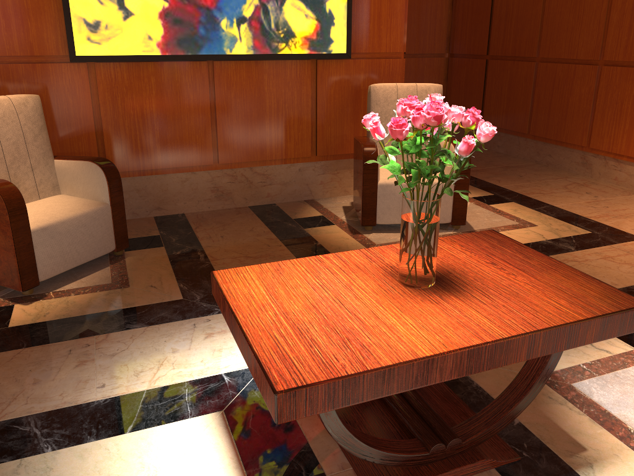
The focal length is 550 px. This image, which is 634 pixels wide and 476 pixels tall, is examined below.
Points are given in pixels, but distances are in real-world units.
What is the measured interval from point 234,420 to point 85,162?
1.98 m

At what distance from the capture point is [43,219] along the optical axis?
2907 millimetres

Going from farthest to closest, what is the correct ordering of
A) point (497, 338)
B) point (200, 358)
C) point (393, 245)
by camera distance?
point (200, 358) → point (393, 245) → point (497, 338)

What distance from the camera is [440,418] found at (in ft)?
5.83

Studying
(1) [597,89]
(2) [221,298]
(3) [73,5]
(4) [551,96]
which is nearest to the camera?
(2) [221,298]

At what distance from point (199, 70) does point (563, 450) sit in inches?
127

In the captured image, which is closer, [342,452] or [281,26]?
[342,452]

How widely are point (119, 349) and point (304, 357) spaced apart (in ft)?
4.36

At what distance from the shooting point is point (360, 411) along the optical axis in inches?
75.6

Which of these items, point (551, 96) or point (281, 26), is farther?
point (551, 96)

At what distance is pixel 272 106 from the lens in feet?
13.7

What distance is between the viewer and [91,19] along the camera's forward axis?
3.52m

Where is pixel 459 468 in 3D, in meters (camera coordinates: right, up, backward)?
(0.43, -0.76, -1.66)

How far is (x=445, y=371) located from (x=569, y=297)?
0.54 m

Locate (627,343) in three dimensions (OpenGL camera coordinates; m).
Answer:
(1.37, -0.56, -2.43)

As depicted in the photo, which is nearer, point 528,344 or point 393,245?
point 528,344

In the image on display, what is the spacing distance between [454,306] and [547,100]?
4.72 meters

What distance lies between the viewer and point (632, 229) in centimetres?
388

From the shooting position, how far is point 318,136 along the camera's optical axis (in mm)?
4399

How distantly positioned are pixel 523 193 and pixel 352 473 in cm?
363

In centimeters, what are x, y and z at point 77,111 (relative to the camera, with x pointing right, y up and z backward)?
(-162, 71, -370)

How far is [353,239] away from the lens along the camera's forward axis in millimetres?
3670

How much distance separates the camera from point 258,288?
1721 millimetres
